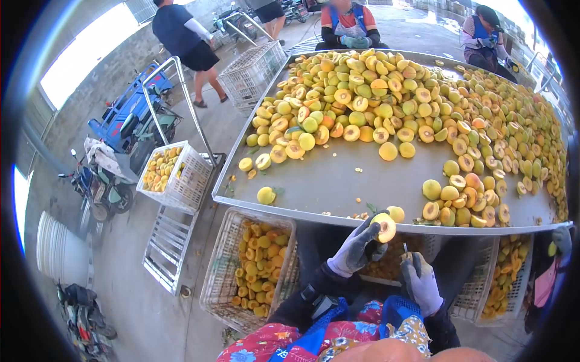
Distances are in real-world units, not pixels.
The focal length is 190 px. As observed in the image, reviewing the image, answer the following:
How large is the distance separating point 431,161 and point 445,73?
0.709 m

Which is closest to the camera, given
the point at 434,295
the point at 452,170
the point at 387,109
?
the point at 434,295

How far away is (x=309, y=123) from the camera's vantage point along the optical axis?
0.653 meters

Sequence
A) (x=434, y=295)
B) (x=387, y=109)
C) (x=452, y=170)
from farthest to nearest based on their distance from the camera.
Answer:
1. (x=387, y=109)
2. (x=452, y=170)
3. (x=434, y=295)

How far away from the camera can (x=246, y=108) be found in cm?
125.8

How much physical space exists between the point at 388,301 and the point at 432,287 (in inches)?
6.55

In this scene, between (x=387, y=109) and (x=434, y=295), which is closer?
(x=434, y=295)

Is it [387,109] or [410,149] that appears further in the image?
[387,109]

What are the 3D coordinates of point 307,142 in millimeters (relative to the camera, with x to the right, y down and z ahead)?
(32, -132, 651)

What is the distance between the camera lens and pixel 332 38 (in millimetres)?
1052

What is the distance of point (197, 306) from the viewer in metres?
0.864

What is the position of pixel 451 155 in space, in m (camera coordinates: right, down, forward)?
(0.574, -0.088, 0.512)

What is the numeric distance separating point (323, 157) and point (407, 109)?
1.239ft

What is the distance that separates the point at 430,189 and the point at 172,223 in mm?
1493

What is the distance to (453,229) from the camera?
348 millimetres

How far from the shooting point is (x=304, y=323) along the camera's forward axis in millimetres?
303

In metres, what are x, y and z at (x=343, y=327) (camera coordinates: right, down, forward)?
(0.082, 0.267, 0.246)

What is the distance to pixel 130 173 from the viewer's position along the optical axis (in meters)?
1.577

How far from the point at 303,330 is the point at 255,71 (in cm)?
125.4

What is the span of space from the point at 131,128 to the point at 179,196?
1.500 meters

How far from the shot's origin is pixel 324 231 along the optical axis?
52.4cm

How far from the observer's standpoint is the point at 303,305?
336 mm
